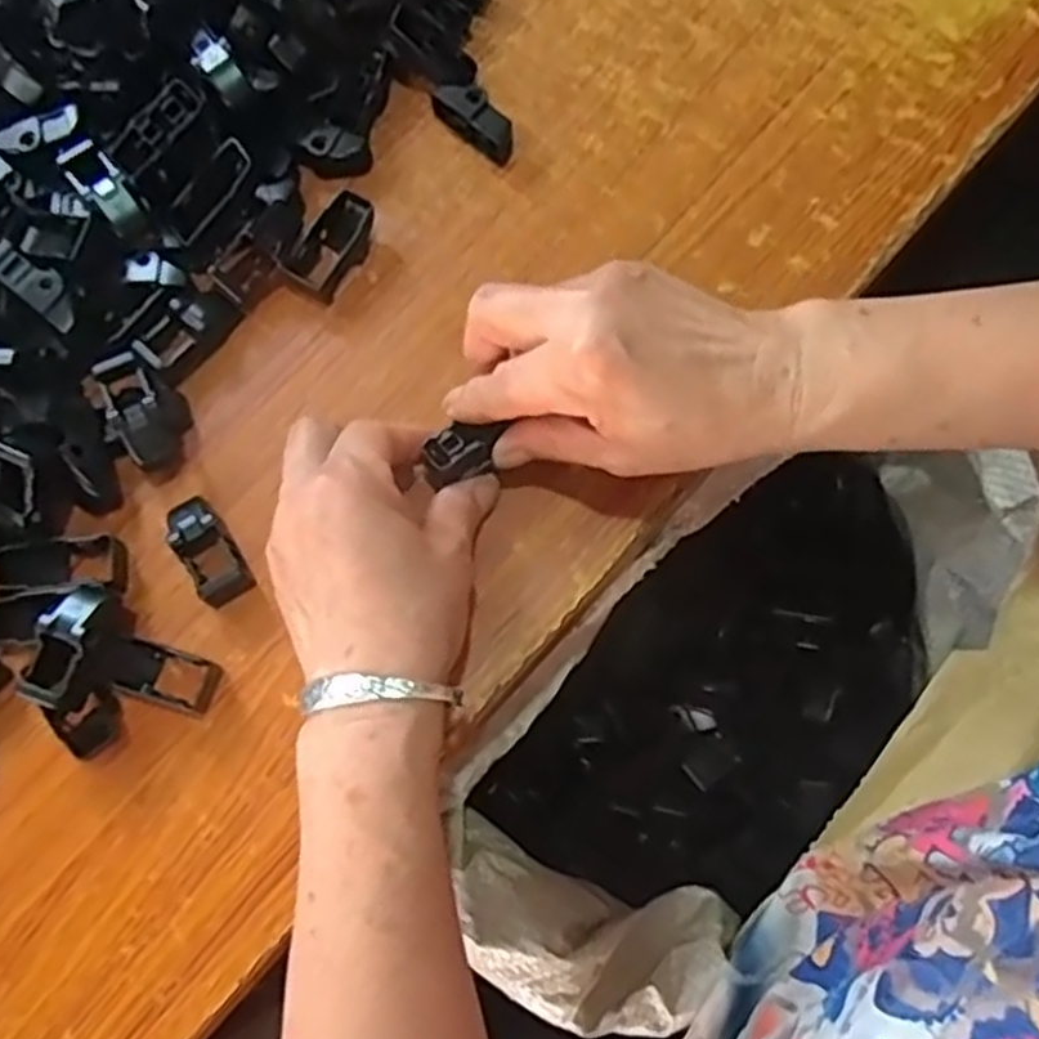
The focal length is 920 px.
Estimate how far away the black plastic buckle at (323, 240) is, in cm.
44.1
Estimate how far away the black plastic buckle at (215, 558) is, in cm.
40.7
